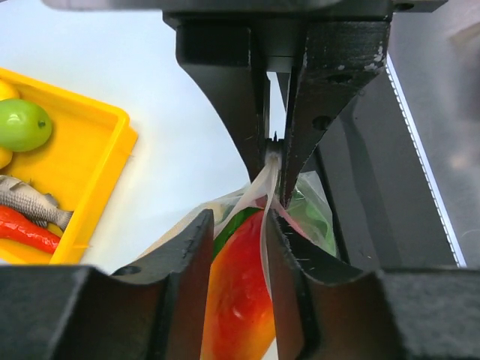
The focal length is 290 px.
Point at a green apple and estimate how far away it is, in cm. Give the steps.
Pixel: (25, 124)
Edge pixels: (26, 100), (26, 151)
Size in the image = 151 - 100 = 51 px
Real size ≈ 7.7 cm
Distance = focal length × real size / size in the image = 290 × 7.7 / 51 = 43.8 cm
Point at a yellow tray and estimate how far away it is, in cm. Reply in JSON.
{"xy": [79, 165], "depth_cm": 46.9}
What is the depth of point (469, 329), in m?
0.029
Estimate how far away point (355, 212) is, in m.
0.365
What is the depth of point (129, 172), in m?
0.446
